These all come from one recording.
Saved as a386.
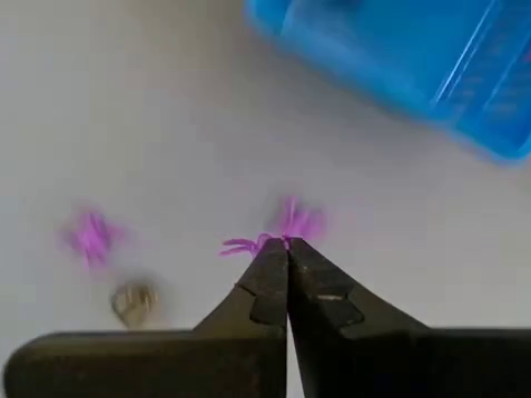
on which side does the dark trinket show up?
left
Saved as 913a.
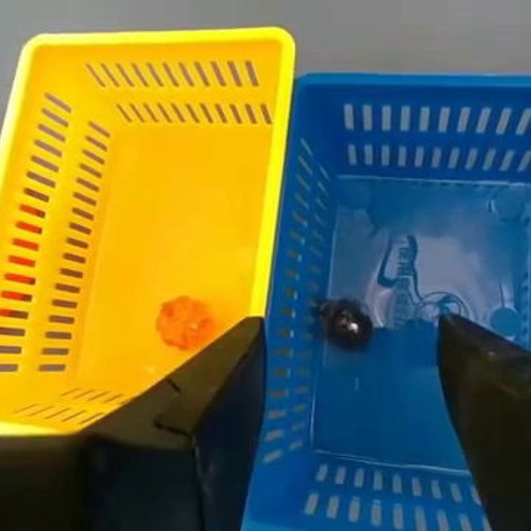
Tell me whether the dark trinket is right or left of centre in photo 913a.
right
